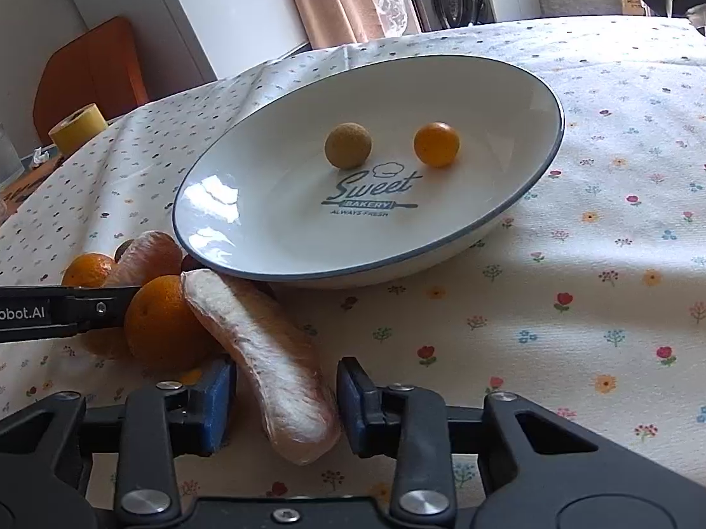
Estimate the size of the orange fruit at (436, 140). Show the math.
Actual span: about 2.3 cm
Edges: (436, 122), (436, 167)
Span in the image = 167 - 122 = 45 px
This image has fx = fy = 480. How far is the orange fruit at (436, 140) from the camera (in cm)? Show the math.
Distance = focal length * actual span / span in the image = 480 * 2.3 / 45 = 24.5 cm
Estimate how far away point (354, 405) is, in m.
0.100
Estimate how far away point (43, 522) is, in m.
0.048
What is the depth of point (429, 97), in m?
0.274
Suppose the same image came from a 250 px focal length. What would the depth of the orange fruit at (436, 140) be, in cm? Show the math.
Distance = focal length * actual span / span in the image = 250 * 2.3 / 45 = 12.8 cm
